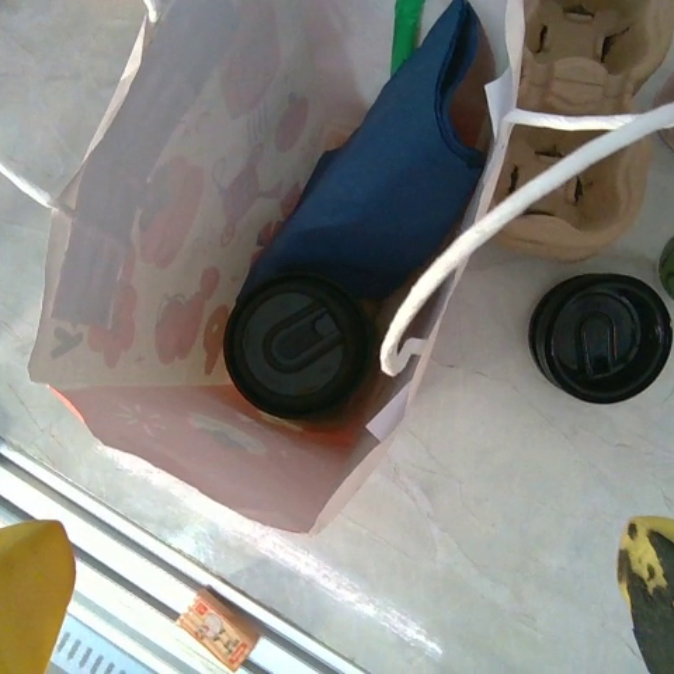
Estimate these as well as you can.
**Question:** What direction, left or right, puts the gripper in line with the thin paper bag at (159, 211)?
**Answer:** Left

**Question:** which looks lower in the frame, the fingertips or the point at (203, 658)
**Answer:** The point at (203, 658)

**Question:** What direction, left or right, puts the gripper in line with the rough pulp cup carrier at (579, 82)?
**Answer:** Right

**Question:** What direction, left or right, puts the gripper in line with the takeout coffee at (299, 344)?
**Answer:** Left

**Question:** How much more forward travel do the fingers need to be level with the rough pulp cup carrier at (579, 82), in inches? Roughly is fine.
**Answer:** About 13 in

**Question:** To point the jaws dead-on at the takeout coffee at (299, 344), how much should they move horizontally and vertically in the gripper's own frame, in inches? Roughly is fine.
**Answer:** Left by 1 in, down by 3 in

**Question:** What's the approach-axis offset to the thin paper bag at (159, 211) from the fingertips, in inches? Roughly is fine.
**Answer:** About 7 in

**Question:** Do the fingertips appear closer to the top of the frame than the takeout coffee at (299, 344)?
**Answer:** No

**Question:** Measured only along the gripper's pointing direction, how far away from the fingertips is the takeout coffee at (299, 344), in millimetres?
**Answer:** About 219 mm

